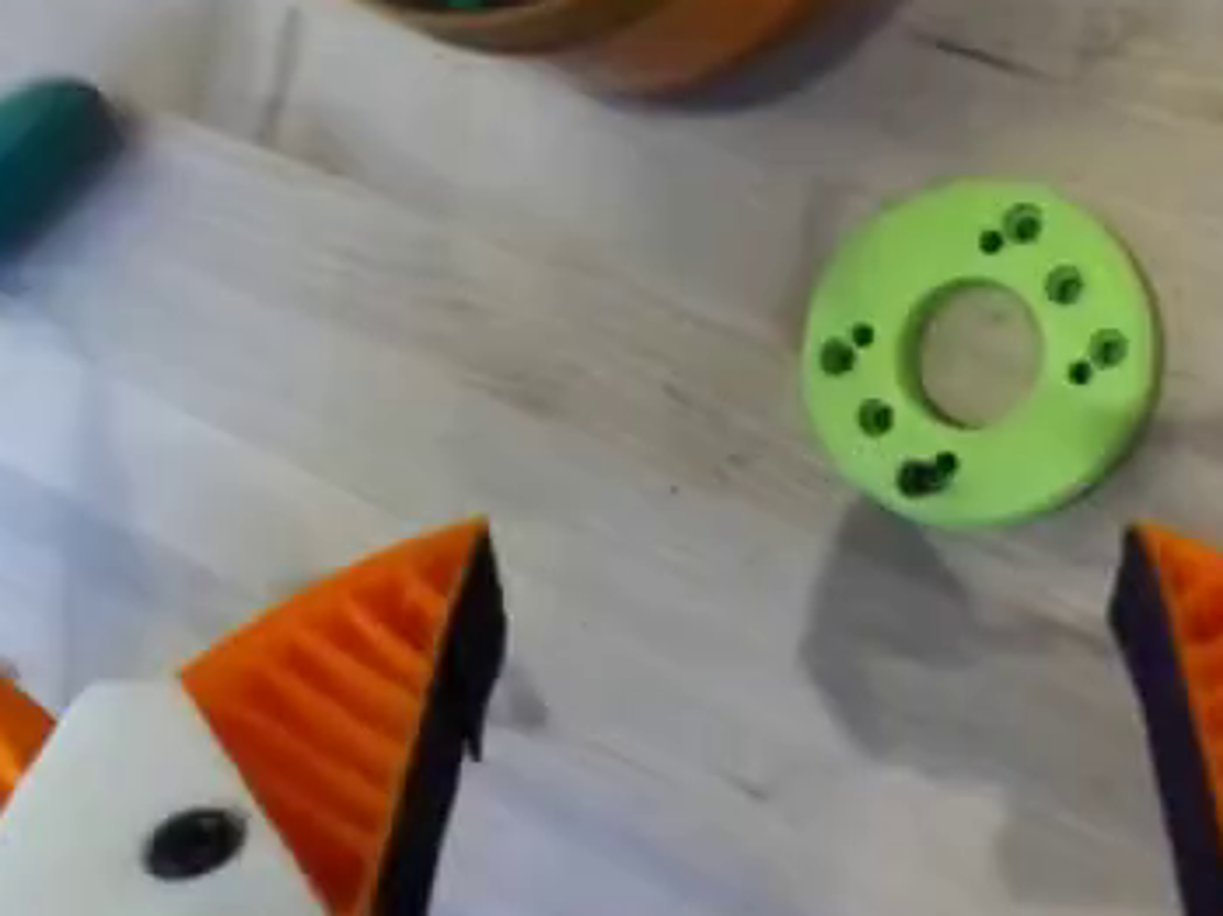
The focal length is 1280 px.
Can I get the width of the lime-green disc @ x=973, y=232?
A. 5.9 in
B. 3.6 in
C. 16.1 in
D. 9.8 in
B.
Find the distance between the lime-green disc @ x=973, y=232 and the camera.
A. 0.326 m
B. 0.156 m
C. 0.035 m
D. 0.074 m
A.
